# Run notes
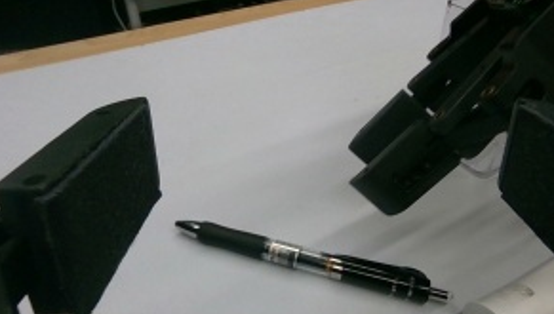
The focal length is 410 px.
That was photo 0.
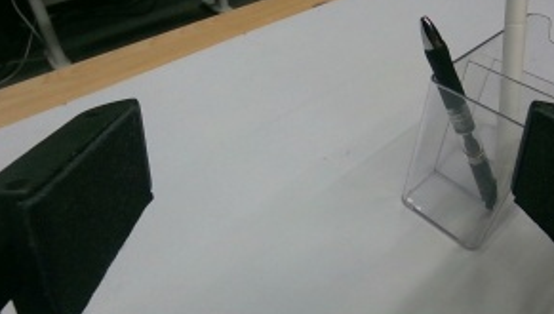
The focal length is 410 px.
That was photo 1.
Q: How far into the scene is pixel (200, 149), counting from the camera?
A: 33.9 centimeters.
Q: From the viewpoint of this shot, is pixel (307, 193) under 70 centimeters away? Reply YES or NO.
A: YES.
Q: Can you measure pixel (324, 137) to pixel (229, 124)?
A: 8.3 centimeters.
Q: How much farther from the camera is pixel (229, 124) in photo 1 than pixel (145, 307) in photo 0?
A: 14.9 centimeters.
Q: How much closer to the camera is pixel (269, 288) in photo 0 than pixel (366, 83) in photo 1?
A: 18.2 centimeters.
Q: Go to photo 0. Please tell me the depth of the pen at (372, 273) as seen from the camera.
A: 21.0 centimeters.
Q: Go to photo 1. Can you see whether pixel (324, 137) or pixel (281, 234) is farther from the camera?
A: Pixel (324, 137).
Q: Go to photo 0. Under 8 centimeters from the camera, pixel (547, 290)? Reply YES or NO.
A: NO.
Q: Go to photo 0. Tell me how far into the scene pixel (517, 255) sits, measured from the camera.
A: 22.2 centimeters.
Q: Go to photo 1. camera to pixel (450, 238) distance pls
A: 26.7 centimeters.
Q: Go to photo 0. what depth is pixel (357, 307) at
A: 20.5 centimeters.
